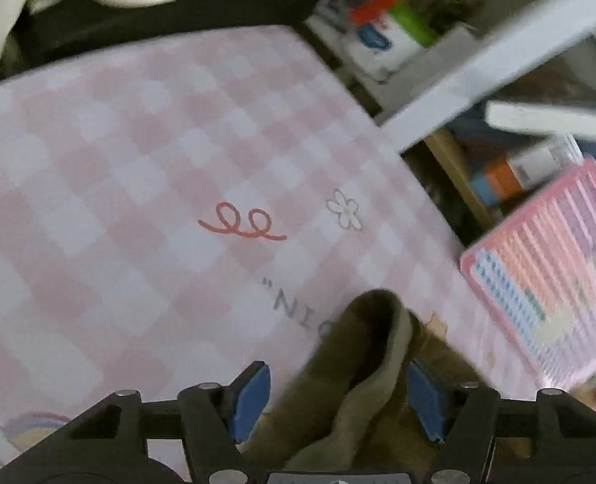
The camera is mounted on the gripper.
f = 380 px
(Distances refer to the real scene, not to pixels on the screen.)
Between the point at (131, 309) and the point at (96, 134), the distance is 11.0 cm.
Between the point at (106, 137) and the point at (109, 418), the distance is 18.0 cm.
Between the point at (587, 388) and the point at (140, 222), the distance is 71.7 cm.
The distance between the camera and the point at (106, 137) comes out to 20.7 cm.
